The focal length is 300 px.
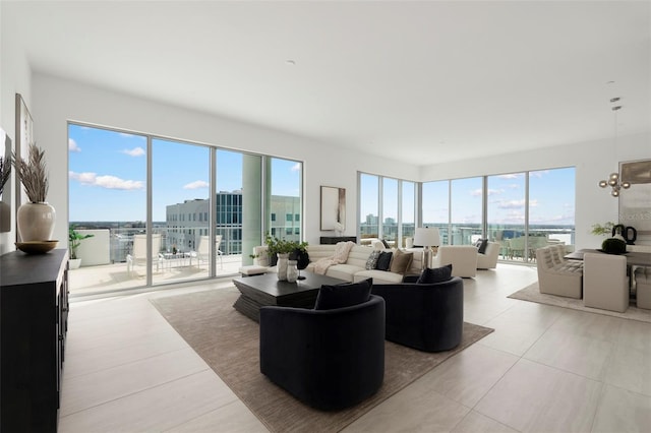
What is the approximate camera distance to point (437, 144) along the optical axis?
7871 mm

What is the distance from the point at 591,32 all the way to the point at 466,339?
11.2 ft

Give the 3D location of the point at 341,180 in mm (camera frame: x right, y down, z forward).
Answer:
(425, -973, 8180)

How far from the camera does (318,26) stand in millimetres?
3098

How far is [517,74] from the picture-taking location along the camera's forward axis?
4.05m

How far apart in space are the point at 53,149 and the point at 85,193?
742mm

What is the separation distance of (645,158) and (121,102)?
1046 cm

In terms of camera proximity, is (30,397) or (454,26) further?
(454,26)

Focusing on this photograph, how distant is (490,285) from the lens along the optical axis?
581cm

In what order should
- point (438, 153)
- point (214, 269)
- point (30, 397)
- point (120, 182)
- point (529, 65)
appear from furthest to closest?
point (438, 153), point (214, 269), point (120, 182), point (529, 65), point (30, 397)

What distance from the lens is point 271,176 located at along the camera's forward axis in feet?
22.6

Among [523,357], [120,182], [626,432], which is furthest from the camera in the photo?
[120,182]

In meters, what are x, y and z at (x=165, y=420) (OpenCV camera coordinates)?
(-1.02, 1.29, 1.92)

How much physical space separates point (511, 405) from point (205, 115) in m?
6.02

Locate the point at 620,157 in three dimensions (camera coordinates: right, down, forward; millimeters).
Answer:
(6800, -1369, 6988)

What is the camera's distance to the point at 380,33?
319 centimetres

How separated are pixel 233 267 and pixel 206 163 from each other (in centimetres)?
221

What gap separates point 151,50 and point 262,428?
4.00 m

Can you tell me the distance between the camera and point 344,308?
2023 mm

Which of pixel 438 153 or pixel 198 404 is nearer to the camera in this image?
pixel 198 404

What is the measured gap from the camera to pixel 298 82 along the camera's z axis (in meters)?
4.36

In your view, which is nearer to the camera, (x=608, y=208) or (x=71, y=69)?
(x=71, y=69)

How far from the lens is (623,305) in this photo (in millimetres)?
4055
